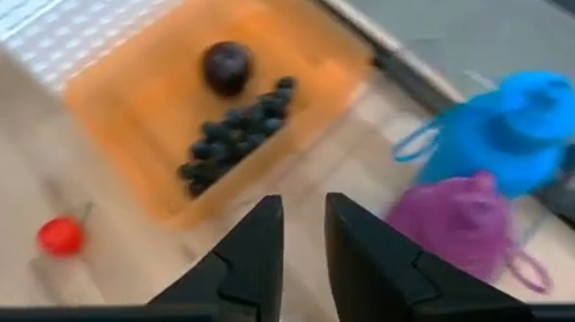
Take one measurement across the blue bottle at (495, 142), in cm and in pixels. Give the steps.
Real size ≈ 7.1 cm
Opposite edges: (471, 98), (523, 192)
Size in pixels = √((523 − 471)² + (192 − 98)²) = 107 px
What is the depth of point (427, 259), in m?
0.073
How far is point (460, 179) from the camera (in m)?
0.250
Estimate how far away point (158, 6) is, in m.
0.487
